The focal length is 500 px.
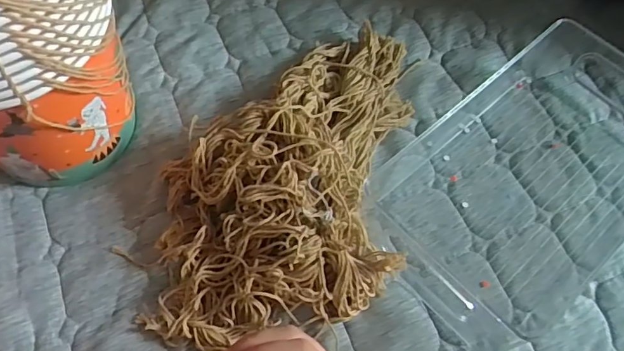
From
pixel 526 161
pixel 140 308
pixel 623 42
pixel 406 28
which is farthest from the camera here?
pixel 623 42

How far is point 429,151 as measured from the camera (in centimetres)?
45.5

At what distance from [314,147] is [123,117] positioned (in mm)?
168

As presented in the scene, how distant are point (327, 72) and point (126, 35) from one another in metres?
0.204

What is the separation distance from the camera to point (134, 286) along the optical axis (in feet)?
1.253

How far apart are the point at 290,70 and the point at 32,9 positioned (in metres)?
0.239

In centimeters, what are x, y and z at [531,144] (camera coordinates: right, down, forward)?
(20.0, -2.8, 46.9)

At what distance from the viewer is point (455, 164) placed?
45.3 centimetres

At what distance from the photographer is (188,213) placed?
406 millimetres

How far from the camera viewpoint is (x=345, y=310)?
367 millimetres

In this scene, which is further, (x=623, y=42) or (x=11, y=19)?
(x=623, y=42)

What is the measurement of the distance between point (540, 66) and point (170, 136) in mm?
361

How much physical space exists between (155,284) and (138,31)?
0.260 m

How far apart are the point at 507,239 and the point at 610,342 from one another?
4.25 inches

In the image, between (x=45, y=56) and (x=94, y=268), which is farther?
(x=94, y=268)

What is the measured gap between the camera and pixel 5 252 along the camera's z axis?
0.386m

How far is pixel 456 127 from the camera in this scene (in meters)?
0.465

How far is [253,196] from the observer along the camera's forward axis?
365 mm

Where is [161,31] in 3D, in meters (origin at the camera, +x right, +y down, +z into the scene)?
(-0.151, -0.144, 0.502)

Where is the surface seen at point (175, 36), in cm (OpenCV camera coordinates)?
(-13.7, -13.8, 50.0)

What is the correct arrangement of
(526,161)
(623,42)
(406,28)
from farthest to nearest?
(623,42)
(406,28)
(526,161)

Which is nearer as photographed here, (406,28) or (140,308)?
(140,308)

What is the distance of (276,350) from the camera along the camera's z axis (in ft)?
0.904
